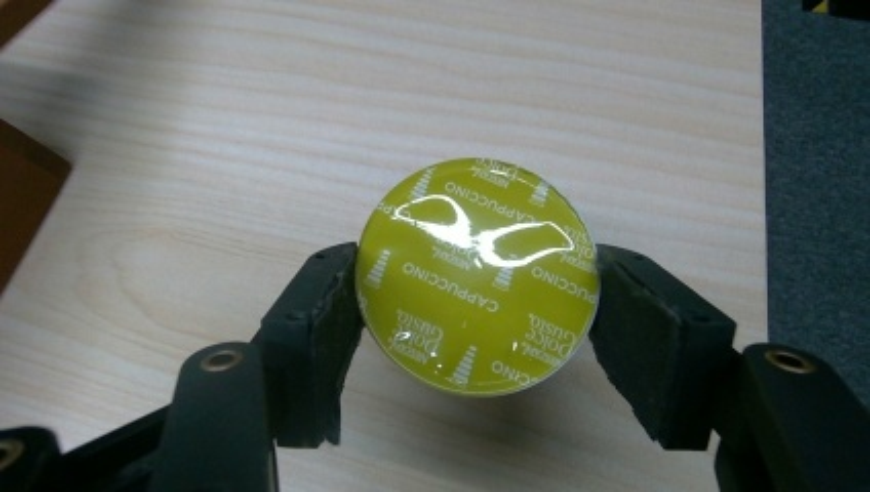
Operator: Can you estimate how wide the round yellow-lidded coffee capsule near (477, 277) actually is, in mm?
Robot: about 49 millimeters
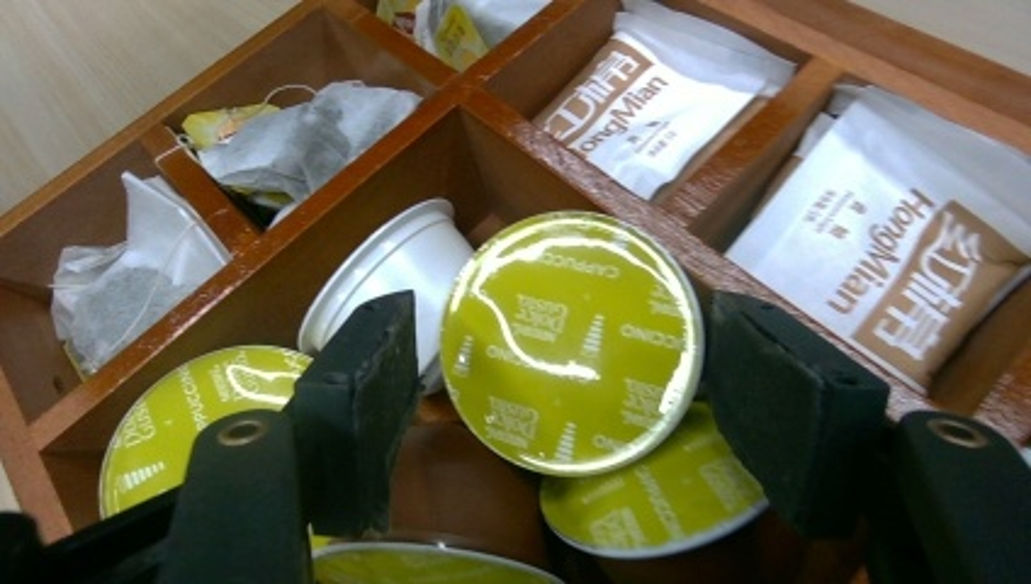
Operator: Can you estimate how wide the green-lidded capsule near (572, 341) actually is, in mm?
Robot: about 53 millimeters
